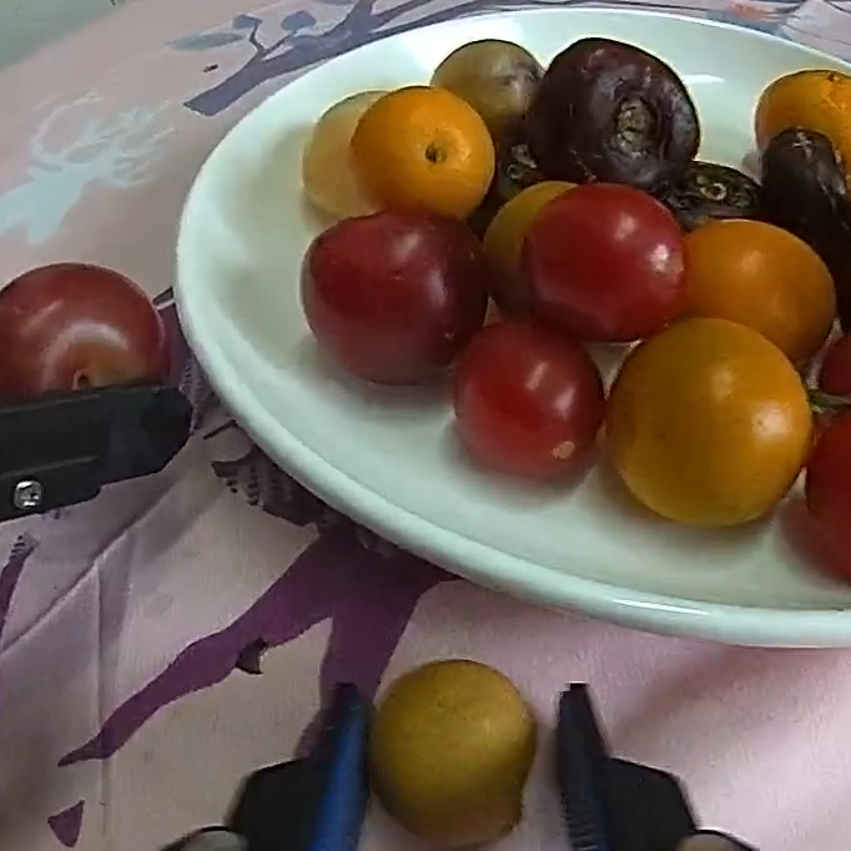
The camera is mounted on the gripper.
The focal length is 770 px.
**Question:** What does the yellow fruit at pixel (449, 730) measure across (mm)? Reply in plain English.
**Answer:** To grasp the yellow fruit at pixel (449, 730), the gripper must open about 25 mm.

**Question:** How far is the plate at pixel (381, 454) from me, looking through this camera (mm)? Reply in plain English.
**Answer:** The distance from the camera to the plate at pixel (381, 454) is 155 mm.

